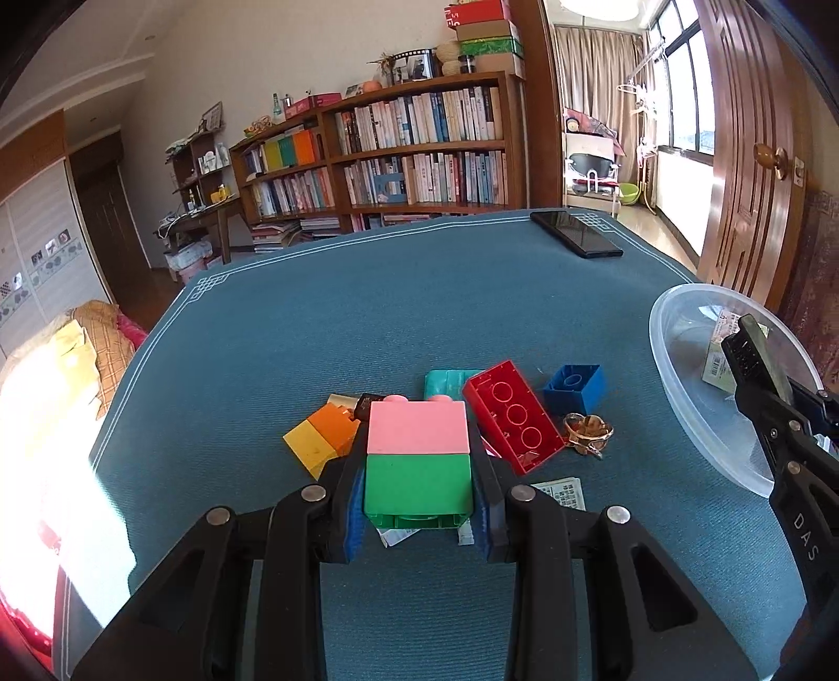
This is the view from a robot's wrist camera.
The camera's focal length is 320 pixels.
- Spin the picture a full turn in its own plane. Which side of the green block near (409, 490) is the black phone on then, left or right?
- right
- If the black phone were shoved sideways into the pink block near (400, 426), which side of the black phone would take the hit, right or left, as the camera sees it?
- left
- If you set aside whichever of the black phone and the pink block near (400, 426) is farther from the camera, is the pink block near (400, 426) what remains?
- yes
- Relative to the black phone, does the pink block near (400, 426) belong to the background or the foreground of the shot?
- the foreground
